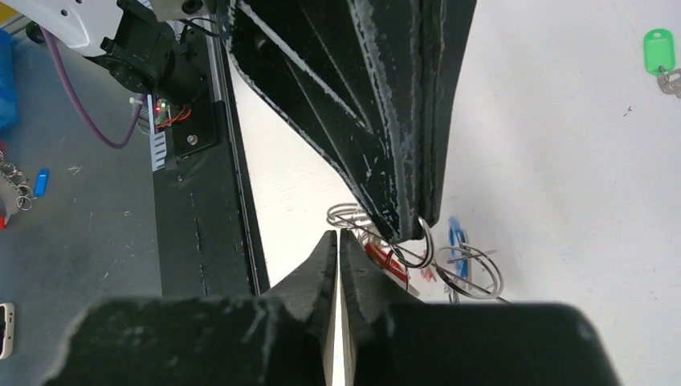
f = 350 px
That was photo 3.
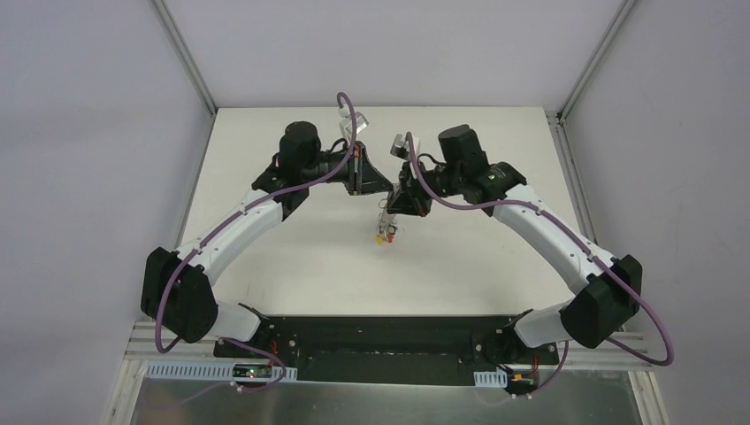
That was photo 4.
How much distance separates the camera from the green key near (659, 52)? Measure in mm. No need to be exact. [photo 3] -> 330mm
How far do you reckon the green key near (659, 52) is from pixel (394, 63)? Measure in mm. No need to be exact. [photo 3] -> 403mm
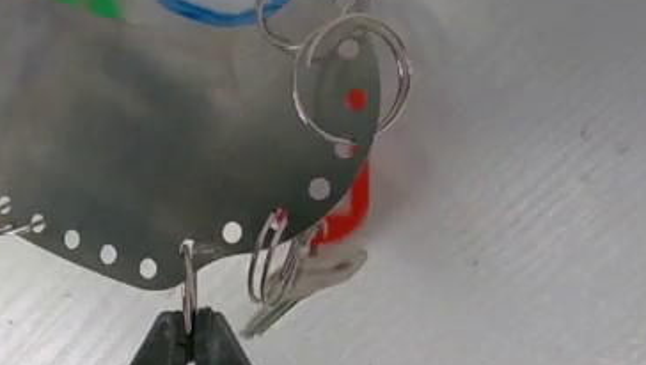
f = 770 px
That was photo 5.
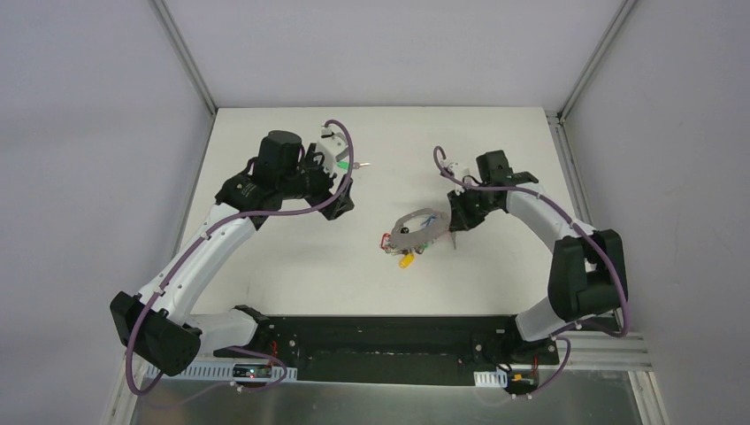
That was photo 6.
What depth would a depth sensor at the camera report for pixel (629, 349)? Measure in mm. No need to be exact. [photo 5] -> 204mm
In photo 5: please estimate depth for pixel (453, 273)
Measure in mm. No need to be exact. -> 206mm
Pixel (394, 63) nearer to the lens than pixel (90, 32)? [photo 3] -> yep
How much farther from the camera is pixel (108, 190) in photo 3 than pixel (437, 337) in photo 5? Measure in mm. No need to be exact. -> 306mm
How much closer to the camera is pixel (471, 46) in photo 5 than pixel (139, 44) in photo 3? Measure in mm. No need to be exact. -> 202mm
